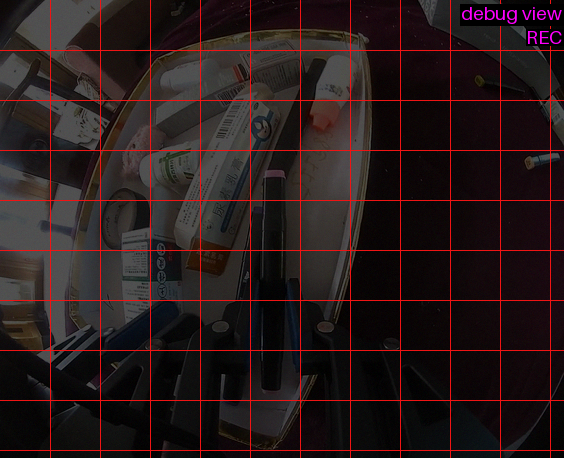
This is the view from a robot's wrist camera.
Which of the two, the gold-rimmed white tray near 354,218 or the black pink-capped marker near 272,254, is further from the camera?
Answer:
the black pink-capped marker
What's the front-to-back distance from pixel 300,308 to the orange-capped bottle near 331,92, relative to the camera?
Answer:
~0.04m
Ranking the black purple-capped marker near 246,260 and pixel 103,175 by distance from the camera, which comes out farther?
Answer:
pixel 103,175
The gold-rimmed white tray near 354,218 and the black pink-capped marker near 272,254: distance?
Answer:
~0.05m
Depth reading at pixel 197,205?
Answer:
~0.13m
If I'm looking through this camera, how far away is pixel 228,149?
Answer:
~0.14m
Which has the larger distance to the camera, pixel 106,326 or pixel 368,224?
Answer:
pixel 106,326
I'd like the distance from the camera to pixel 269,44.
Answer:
~0.14m
